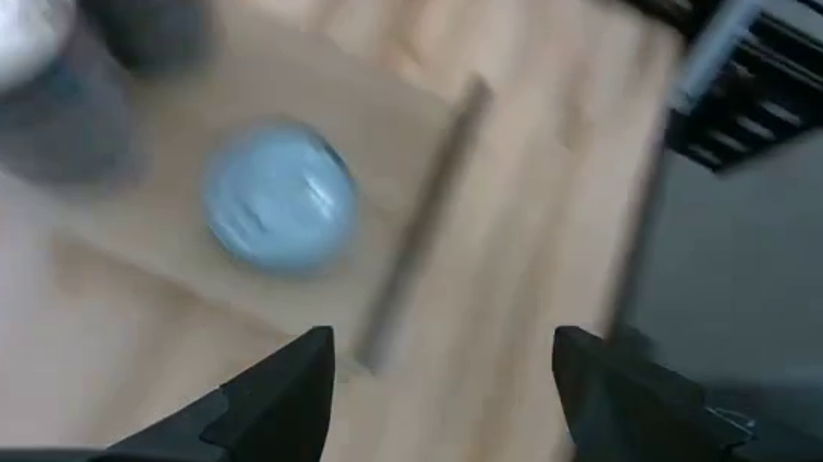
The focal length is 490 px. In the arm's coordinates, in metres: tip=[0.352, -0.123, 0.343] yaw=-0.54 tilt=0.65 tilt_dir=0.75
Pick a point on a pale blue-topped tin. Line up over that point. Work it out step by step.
Pale blue-topped tin: pixel (281, 196)
Going straight down, the gripper lands at: (336, 386)
Error right in the picture: about -0.046 m
Error up in the picture: about 0.097 m
Picture right, in the arm's axes = (cos(yaw), sin(yaw)) = (cos(-0.54), sin(-0.54)) = (0.858, -0.514)
Picture up, in the arm's axes = (-sin(yaw), cos(yaw)) = (0.514, 0.858)
Move = error right * picture right + error up * picture up = -0.046 * (0.858, -0.514) + 0.097 * (0.514, 0.858) = (0.010, 0.107) m
New position = tip + move = (0.352, -0.123) + (0.010, 0.107) = (0.362, -0.016) m
Length of the move = sqrt(0.010^2 + 0.107^2) = 0.107 m
Lined up to begin with (within 0.02 m)? 0.107 >= 0.02, so no
